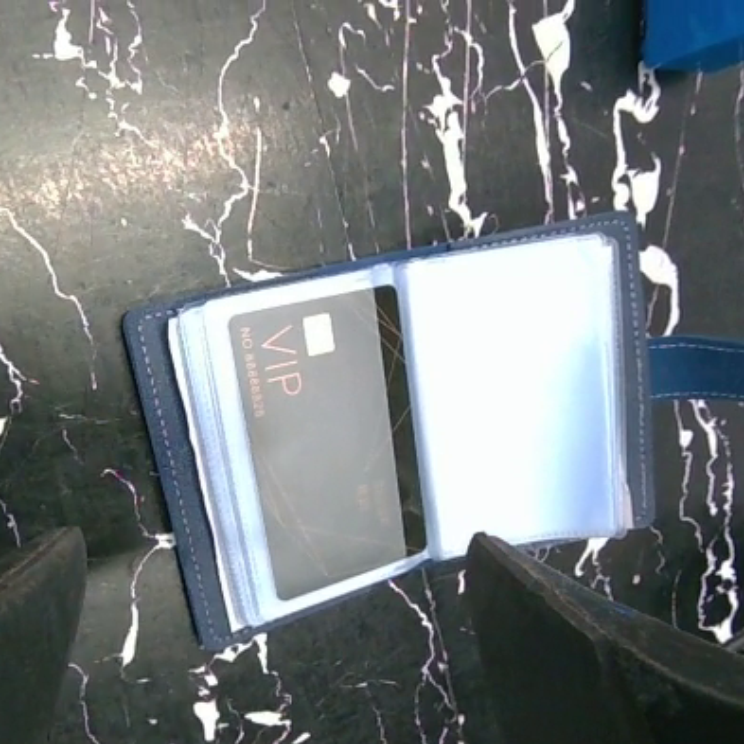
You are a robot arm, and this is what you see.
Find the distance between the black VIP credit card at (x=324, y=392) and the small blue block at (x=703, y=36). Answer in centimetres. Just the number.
16.4
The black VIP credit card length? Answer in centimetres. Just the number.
8.4
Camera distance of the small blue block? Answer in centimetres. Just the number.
22.8
